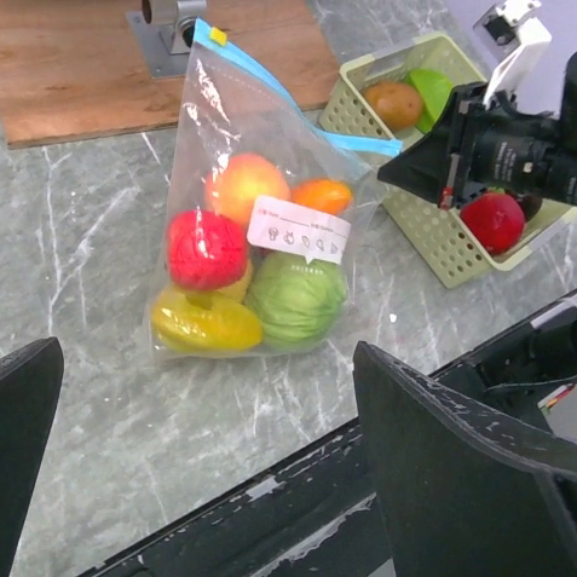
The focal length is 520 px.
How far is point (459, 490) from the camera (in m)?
0.081
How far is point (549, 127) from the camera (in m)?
0.391
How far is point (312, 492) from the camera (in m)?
0.482
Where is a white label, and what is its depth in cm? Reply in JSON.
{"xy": [301, 230], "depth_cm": 42.3}
